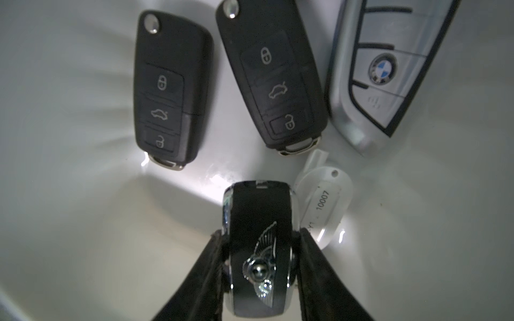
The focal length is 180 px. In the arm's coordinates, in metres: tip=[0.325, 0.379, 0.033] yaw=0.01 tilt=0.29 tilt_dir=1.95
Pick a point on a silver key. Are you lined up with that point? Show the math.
Silver key: pixel (383, 72)
Spot straight below the gripper: (260, 262)
Gap right in the image: about 0.057 m
Gap up in the image: about 0.090 m
Image right, in the arm's axes = (cos(yaw), sin(yaw)) = (cos(0.01), sin(0.01)) = (1.000, 0.010)
Image up, in the arm's axes = (-sin(yaw), cos(yaw)) = (-0.010, 1.000)
Move = gap right * image right + gap up * image up = 0.057 * (1.000, 0.010) + 0.090 * (-0.010, 1.000) = (0.056, 0.091) m
Goal = tip + move = (0.325, 0.379) + (0.056, 0.091) = (0.381, 0.470) m
Length of the move = sqrt(0.056^2 + 0.091^2) = 0.107 m
Lined up (within 0.02 m)? 0.107 >= 0.02, so no
